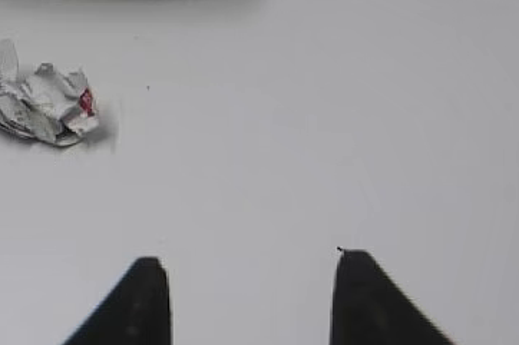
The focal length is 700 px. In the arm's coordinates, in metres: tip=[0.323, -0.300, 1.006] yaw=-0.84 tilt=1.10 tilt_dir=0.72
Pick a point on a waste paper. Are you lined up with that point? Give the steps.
Waste paper: pixel (32, 102)
Spot straight below the gripper: below the picture
Error right in the picture ≈ -0.120 m
Error up in the picture ≈ 0.230 m
Picture right, in the arm's axes = (cos(yaw), sin(yaw)) = (cos(-0.84), sin(-0.84)) = (0.667, -0.745)
Picture up, in the arm's axes = (-sin(yaw), cos(yaw)) = (0.745, 0.667)
Move = error right · picture right + error up · picture up = -0.120 · (0.667, -0.745) + 0.230 · (0.745, 0.667) = (0.091, 0.243) m
New position = tip + move = (0.323, -0.300) + (0.091, 0.243) = (0.414, -0.057) m
Length of the move = √(0.091² + 0.243²) = 0.259 m
Lined up (within 0.02 m)? 0.259 ≥ 0.02, so no
